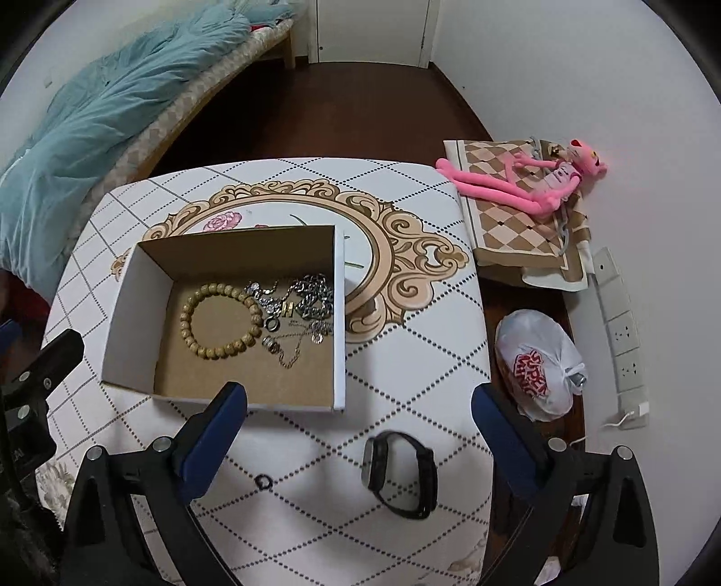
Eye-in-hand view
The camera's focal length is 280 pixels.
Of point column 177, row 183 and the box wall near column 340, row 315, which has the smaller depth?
The box wall near column 340, row 315.

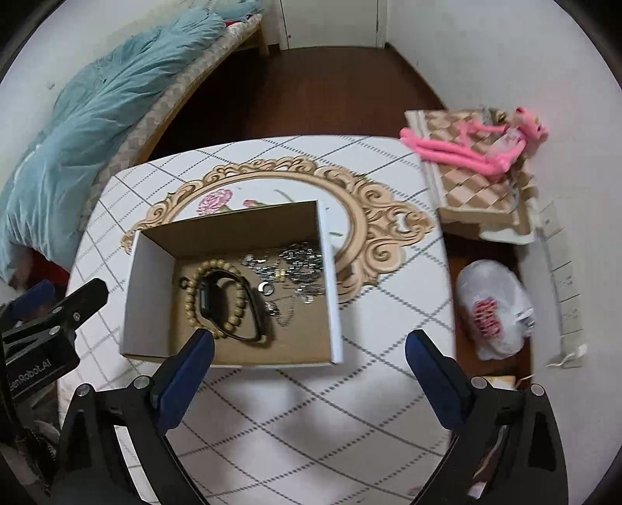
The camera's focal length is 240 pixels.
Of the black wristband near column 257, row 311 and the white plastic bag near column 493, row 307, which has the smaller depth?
The black wristband.

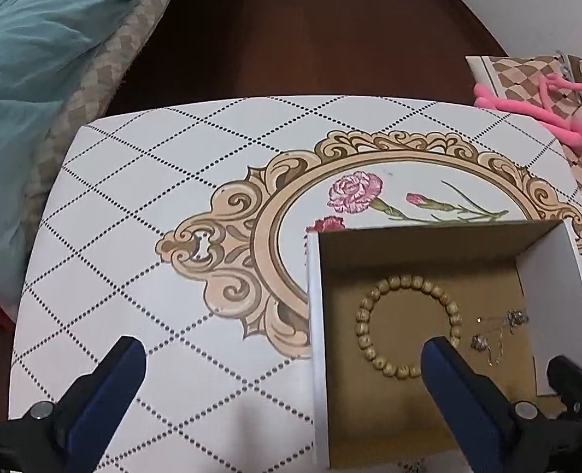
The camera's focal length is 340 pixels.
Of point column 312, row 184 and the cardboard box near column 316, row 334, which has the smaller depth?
The cardboard box near column 316, row 334.

